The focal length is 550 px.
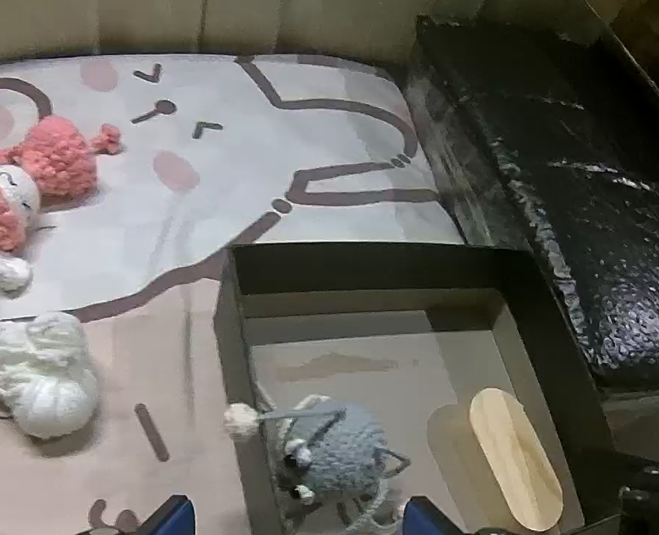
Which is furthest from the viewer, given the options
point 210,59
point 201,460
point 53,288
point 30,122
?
point 210,59

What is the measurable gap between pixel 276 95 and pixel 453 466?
33.5 cm

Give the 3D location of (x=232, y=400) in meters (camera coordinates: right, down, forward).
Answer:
(-0.051, 0.069, 0.280)

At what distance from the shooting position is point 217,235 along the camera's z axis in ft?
1.185

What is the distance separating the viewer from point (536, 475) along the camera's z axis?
0.290 meters

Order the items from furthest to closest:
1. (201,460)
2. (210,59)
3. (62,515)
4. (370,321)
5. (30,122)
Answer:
(210,59)
(30,122)
(370,321)
(201,460)
(62,515)

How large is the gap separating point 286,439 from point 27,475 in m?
0.140

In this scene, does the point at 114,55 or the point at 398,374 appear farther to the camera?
the point at 114,55

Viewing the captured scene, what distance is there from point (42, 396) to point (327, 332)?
0.172m

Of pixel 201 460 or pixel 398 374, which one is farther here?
pixel 398 374

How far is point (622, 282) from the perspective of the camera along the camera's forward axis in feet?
1.104

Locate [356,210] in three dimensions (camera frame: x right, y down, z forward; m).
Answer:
(0.020, -0.043, 0.408)

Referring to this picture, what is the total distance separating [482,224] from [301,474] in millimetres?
240

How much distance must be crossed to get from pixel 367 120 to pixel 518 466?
0.317 meters

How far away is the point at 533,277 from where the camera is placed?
1.109 ft

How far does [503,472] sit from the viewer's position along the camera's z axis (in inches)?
11.23

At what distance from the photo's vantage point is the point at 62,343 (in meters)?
0.243

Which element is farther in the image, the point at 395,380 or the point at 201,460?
the point at 395,380

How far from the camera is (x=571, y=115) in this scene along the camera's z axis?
16.49 inches

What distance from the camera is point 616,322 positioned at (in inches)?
12.57

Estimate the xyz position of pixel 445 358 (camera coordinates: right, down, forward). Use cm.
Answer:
(7.7, 5.8, 35.1)

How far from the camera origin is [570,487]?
0.962ft

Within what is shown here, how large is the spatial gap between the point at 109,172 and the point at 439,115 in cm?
26.5
